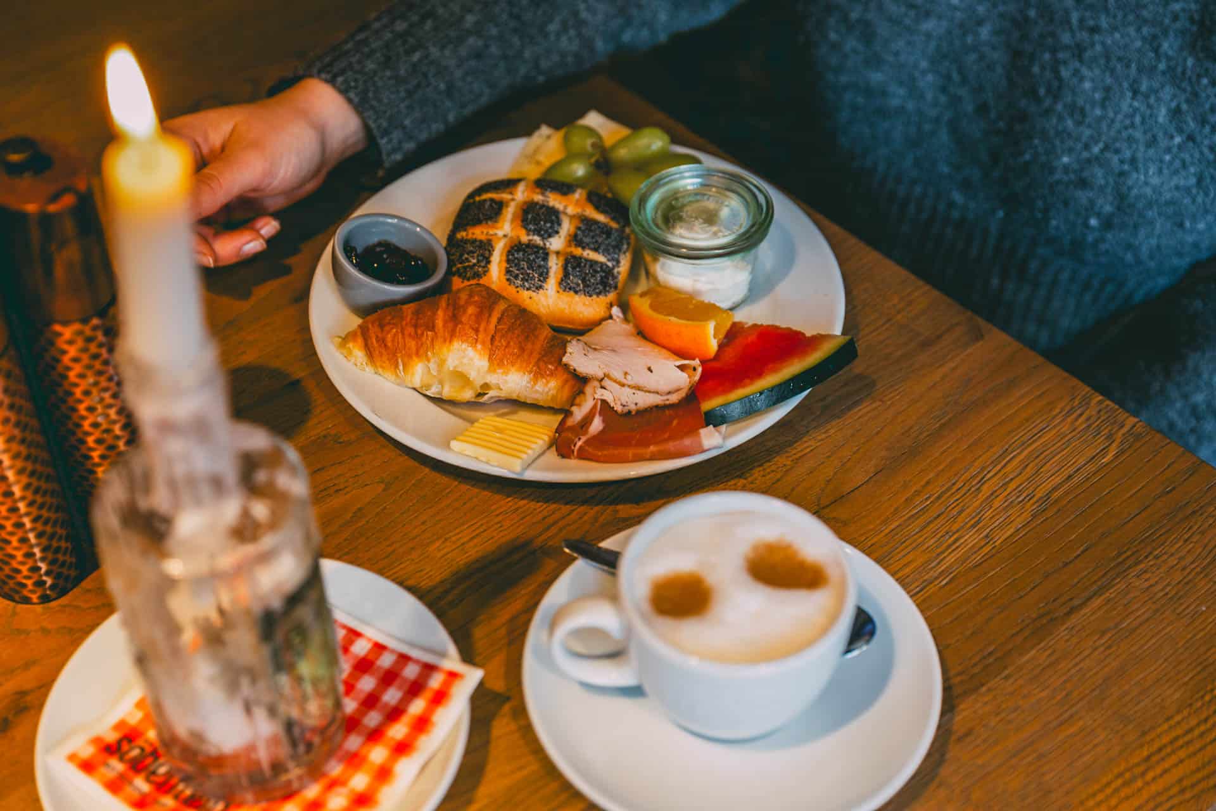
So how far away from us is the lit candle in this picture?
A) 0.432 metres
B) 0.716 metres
A
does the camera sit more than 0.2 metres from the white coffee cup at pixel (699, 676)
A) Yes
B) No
A
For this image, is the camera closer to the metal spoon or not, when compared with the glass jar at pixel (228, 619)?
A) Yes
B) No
B
